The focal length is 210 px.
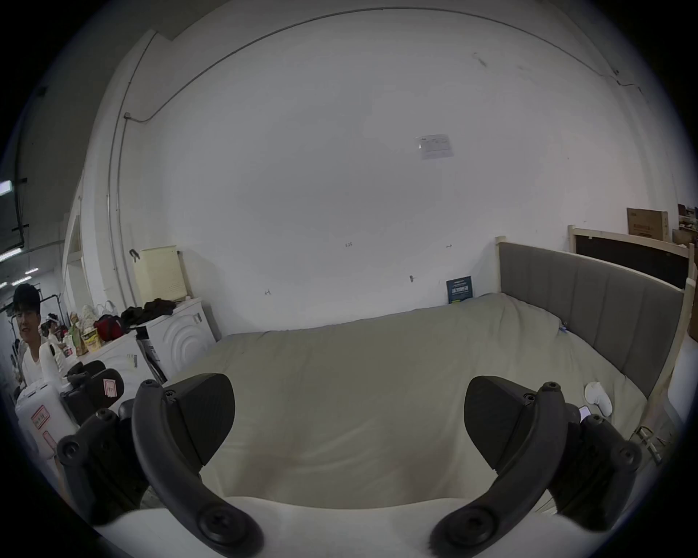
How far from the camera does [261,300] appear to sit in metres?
1.415

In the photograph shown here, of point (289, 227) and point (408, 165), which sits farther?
point (289, 227)

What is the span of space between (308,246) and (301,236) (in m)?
0.082

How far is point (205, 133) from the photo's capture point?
46.55 inches

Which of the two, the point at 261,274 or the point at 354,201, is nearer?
the point at 354,201

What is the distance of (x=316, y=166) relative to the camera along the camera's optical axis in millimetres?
1172

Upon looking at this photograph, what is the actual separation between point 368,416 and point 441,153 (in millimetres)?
1400

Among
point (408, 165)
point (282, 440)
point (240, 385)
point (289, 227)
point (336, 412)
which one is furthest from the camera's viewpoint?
point (289, 227)

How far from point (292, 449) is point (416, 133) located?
1626 mm

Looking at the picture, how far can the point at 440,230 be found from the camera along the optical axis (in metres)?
1.164

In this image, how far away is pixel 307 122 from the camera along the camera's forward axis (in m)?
1.107

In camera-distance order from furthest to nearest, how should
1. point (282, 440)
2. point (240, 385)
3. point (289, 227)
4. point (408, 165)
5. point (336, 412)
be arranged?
point (289, 227) → point (408, 165) → point (240, 385) → point (336, 412) → point (282, 440)

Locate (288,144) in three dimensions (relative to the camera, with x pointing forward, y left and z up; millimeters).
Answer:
(1155, 403, 904)

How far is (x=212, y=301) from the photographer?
149.2cm

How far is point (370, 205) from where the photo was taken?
118.8 centimetres

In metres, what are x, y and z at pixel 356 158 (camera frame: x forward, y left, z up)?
(1.134, -0.043, 0.747)

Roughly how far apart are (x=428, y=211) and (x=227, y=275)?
1.499m

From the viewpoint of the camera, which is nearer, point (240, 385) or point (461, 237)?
point (240, 385)

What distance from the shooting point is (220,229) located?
1343mm

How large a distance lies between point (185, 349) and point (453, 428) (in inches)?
62.49

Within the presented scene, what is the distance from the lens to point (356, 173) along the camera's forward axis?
115.6 centimetres

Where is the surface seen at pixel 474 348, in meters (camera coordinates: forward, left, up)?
(0.671, -0.480, -0.267)

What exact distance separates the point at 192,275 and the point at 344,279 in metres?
1.353
